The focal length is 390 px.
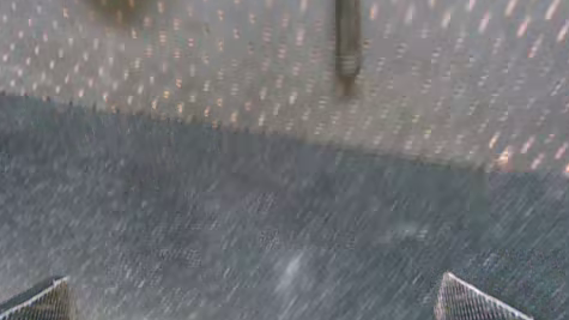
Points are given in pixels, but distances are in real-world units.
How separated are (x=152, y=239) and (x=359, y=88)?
0.647 ft

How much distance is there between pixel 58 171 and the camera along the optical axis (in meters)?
0.299

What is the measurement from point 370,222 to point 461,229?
2.52 inches

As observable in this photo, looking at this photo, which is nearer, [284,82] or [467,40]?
[467,40]

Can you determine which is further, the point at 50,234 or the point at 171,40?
the point at 171,40

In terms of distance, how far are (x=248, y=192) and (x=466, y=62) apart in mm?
187

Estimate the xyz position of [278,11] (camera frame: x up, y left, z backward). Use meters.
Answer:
(0.113, 0.005, -0.300)

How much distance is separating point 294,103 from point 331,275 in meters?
0.154

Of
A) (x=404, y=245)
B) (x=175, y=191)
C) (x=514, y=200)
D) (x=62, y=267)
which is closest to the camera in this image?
(x=62, y=267)

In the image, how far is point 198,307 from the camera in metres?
0.222

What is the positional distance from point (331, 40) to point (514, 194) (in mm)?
188

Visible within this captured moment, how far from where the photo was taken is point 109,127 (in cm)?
35.2

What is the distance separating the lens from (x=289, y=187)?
0.308m

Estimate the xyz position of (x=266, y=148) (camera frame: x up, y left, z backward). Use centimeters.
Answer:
(1.0, 1.6, -34.7)

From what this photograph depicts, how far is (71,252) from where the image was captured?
0.793 ft

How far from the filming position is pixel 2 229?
0.818 feet

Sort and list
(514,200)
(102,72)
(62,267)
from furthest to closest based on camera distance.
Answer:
(102,72), (514,200), (62,267)

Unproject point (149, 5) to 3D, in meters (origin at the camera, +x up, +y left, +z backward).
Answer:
(0.127, 0.111, -0.315)

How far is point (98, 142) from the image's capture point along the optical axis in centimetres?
33.4

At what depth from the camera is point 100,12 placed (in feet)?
1.068

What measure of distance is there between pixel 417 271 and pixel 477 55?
16.1cm

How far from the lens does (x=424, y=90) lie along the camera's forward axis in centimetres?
31.5
